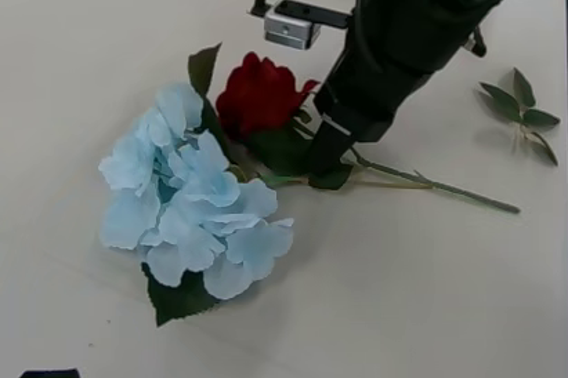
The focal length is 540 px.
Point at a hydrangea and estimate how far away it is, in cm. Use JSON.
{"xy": [194, 200], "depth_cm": 35.7}
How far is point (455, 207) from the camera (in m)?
0.524
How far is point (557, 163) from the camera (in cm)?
61.0
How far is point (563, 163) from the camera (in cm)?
61.5
